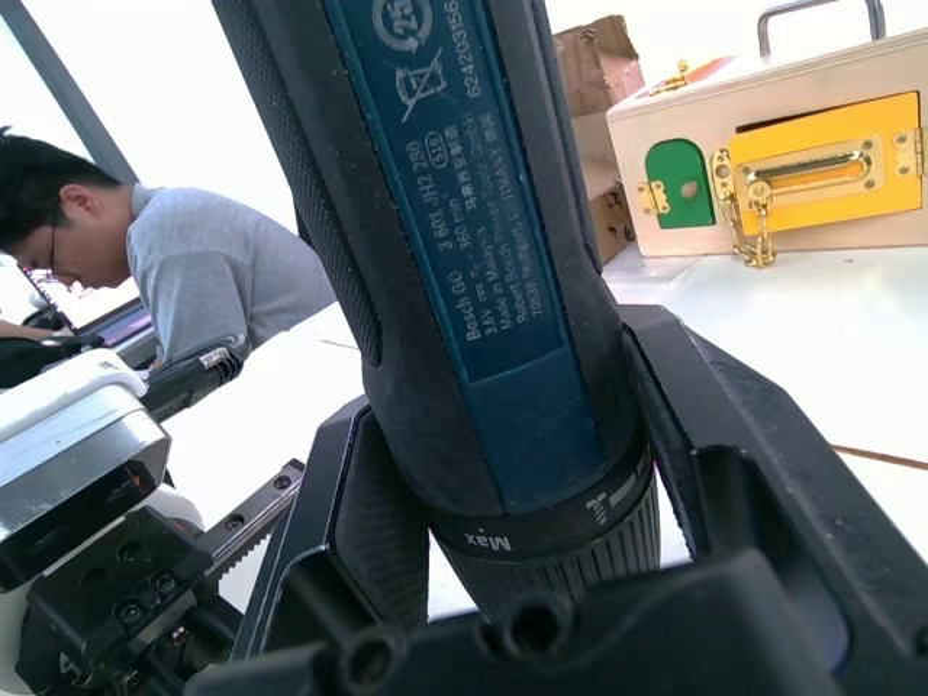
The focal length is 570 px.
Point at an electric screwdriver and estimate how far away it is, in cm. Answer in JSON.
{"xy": [416, 123], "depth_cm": 5.7}
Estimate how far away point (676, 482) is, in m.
0.060
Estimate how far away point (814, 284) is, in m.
0.354
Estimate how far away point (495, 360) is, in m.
0.065
